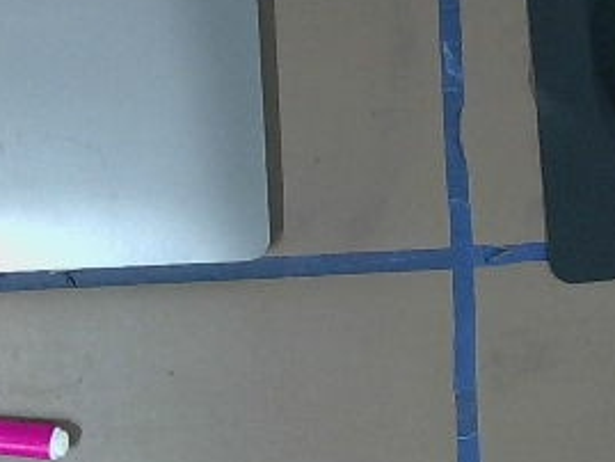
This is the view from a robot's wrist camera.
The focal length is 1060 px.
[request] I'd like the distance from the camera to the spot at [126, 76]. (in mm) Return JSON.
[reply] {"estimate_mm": 487}
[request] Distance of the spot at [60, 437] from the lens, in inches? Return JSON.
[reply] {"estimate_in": 19.6}
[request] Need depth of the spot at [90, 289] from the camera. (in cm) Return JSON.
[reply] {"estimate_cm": 50.0}
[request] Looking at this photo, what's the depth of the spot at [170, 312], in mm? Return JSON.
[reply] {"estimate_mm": 499}
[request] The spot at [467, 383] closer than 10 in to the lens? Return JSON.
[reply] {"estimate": false}
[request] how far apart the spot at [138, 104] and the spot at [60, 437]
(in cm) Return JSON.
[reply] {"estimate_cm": 15.9}
